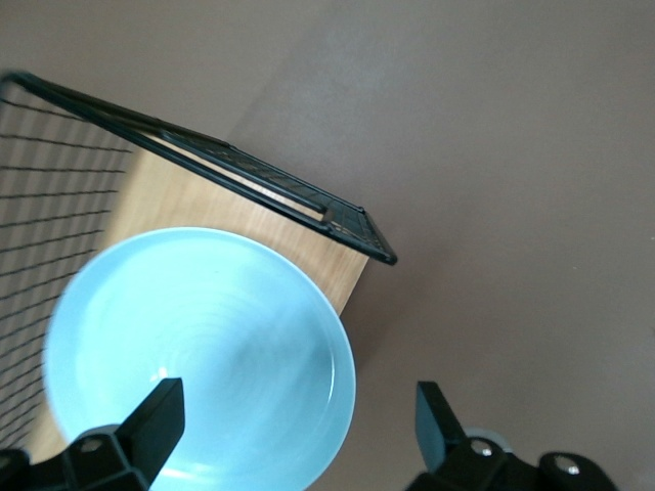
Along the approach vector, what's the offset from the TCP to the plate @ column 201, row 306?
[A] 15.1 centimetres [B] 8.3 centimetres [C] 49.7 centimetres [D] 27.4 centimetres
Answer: B
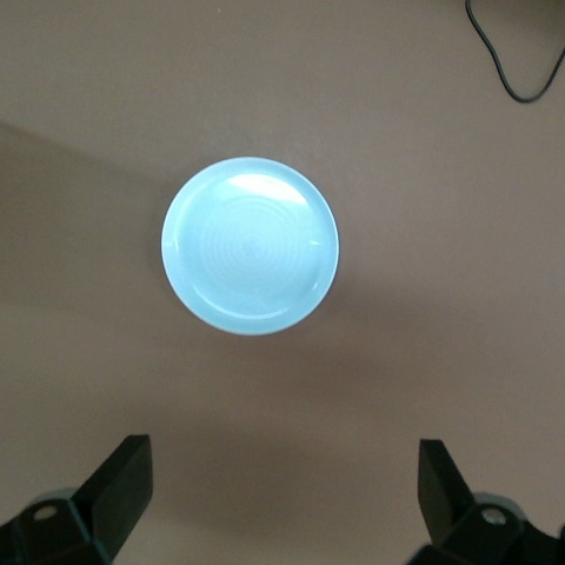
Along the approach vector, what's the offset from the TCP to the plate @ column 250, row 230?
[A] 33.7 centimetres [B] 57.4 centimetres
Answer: A
